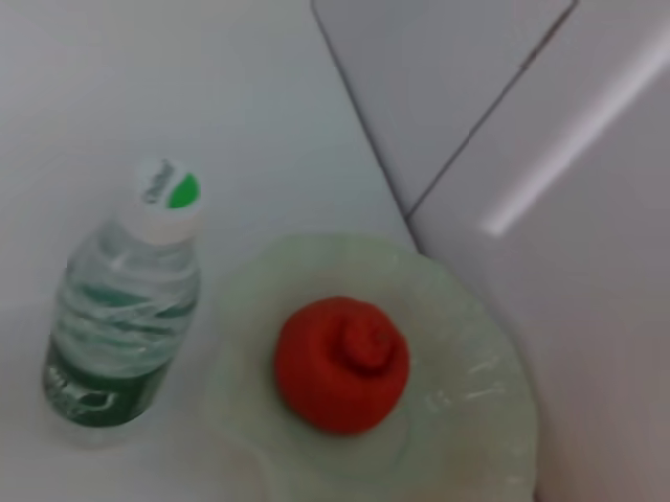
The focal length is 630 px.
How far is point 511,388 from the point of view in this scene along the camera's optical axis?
43.8 centimetres

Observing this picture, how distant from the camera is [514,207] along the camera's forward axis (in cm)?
45.7

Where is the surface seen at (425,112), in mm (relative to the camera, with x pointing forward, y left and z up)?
(546, -72, 121)

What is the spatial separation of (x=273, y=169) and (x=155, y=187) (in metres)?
0.286

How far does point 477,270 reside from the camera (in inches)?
19.26

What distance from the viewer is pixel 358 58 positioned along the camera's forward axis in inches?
25.04

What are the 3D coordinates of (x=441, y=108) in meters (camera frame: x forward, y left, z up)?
(0.528, -0.082, 0.120)

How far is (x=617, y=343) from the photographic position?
387 millimetres

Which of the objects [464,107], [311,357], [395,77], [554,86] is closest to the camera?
[311,357]

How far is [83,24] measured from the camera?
536mm

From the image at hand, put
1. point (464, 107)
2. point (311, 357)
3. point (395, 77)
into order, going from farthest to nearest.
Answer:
1. point (395, 77)
2. point (464, 107)
3. point (311, 357)

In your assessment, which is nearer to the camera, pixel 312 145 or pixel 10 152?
pixel 10 152

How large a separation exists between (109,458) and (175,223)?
0.164 meters

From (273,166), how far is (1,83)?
0.677ft

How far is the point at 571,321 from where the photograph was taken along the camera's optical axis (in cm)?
41.6

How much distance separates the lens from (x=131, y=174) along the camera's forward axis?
1.503ft

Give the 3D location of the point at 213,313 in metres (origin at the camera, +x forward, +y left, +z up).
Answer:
(0.418, 0.085, -0.040)

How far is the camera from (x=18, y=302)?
0.368 m

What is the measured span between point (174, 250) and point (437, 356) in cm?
24.9

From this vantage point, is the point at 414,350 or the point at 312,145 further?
the point at 312,145

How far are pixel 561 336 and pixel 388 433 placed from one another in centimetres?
13.1

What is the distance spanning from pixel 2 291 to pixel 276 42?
0.379 meters

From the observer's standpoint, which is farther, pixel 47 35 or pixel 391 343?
pixel 47 35
